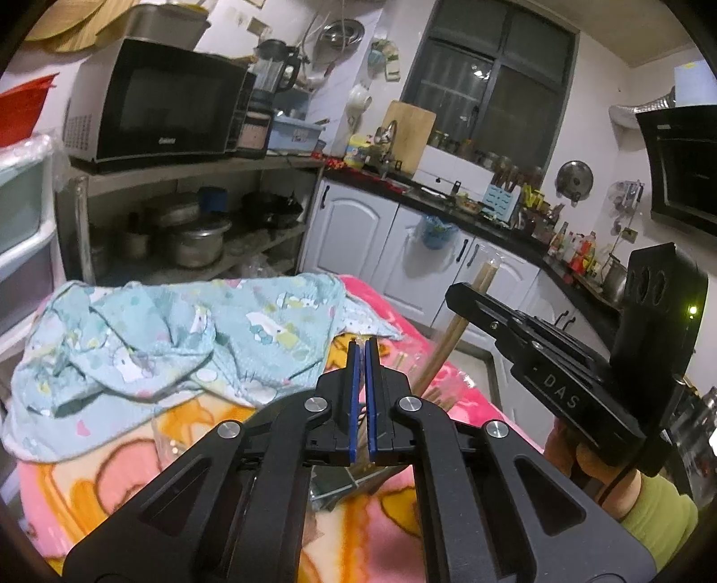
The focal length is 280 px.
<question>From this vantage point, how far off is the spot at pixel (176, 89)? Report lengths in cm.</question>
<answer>I'd estimate 38 cm.</answer>
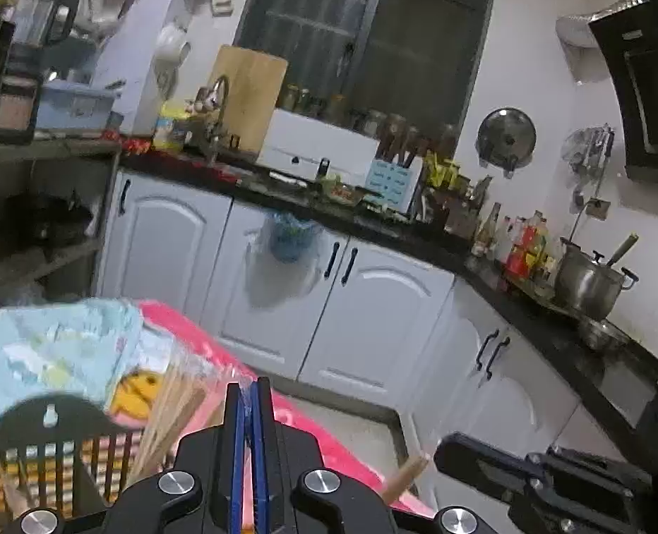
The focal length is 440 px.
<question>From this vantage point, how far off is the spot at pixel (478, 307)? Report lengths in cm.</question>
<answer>I'd estimate 129 cm.</answer>
